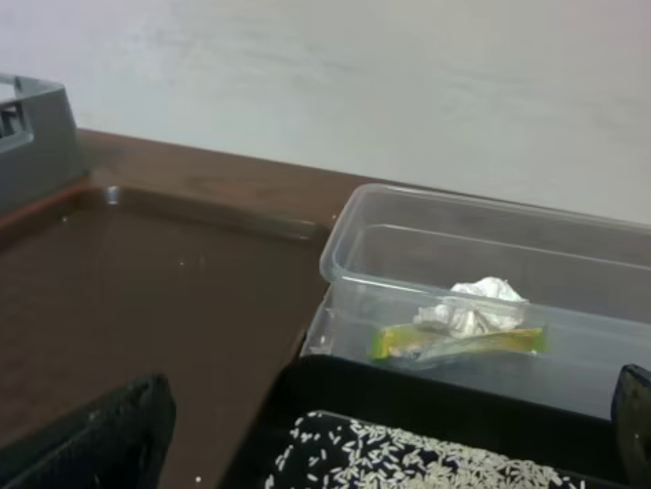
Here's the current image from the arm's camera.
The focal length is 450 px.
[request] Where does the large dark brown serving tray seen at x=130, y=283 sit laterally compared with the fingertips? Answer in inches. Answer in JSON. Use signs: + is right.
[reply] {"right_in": -8.4}
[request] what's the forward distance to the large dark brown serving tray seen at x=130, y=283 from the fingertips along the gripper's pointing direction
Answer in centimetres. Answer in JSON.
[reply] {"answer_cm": 25.0}
